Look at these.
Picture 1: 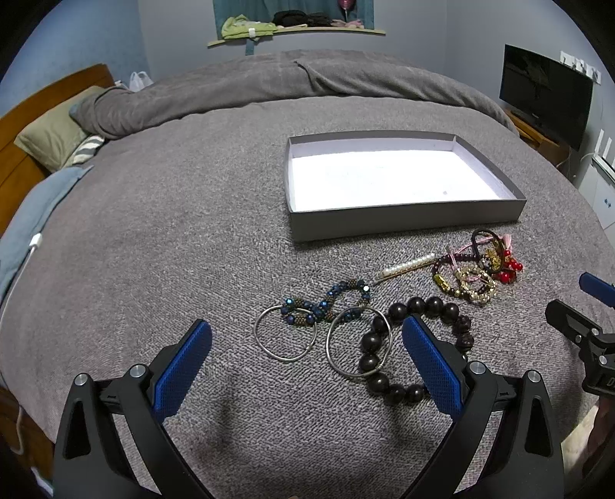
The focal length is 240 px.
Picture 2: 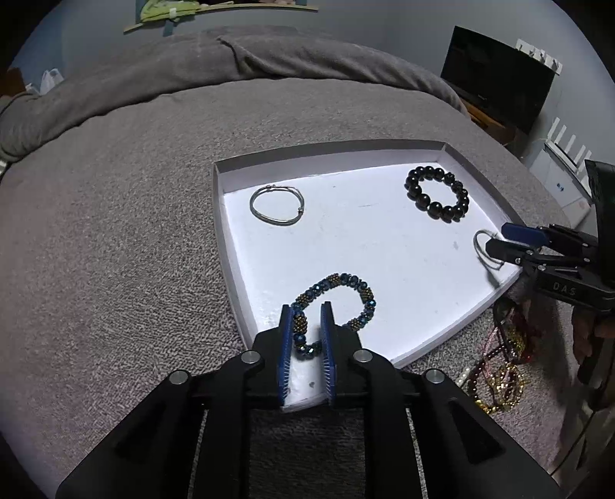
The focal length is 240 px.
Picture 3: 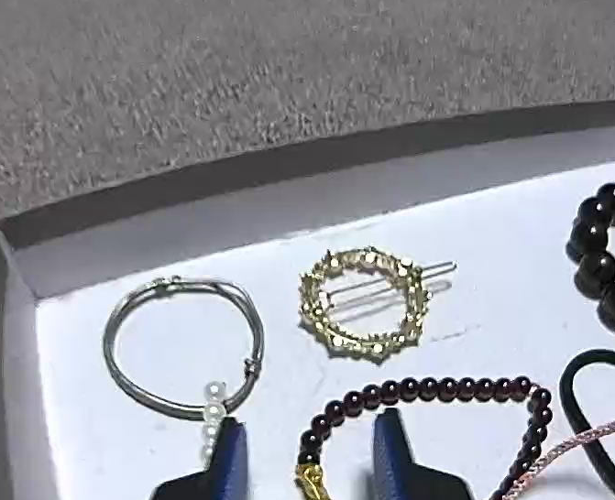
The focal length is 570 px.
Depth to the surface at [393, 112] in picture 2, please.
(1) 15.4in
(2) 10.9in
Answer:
1
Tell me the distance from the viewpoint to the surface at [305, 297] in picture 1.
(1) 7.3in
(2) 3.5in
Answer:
1
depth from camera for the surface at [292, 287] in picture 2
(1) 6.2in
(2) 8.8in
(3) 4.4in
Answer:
1
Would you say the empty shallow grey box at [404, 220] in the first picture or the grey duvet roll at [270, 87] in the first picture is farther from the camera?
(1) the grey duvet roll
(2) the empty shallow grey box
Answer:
1
